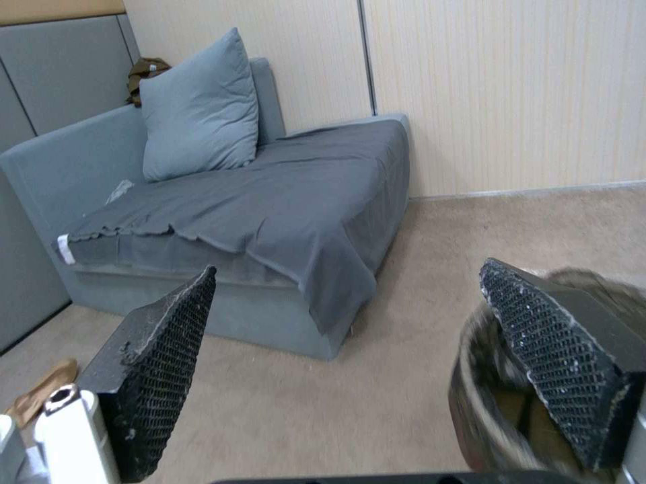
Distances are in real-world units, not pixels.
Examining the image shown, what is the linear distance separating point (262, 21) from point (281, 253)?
0.931m

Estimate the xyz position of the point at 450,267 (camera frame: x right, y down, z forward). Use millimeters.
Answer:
(377, 45, 954)

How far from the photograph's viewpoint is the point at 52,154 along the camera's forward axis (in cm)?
127.6

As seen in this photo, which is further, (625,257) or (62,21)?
(62,21)

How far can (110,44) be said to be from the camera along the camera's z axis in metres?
1.555

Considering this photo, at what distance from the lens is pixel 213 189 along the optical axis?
1048 mm

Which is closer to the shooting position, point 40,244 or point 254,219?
point 254,219

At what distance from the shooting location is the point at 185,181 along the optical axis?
47.72 inches

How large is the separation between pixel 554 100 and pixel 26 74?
1.898m

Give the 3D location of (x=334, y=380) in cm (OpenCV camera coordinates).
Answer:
(3.3, 22.8, 75.0)

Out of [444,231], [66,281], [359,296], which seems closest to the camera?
[359,296]

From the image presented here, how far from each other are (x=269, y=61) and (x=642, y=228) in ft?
4.251

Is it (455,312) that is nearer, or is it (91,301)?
(455,312)

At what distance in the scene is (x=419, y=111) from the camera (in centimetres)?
120.0

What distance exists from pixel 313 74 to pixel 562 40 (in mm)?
825

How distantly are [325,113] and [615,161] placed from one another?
985 mm

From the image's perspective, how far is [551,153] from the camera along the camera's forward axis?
107.8 cm

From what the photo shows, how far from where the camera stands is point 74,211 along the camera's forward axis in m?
1.299

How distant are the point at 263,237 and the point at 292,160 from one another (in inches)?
15.89

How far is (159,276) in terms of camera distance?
0.973 m

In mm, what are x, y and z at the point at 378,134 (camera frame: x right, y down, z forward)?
(188, -274, 1069)

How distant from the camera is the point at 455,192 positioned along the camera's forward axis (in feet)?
4.133

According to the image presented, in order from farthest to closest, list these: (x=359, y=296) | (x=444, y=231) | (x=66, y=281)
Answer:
(x=66, y=281)
(x=444, y=231)
(x=359, y=296)
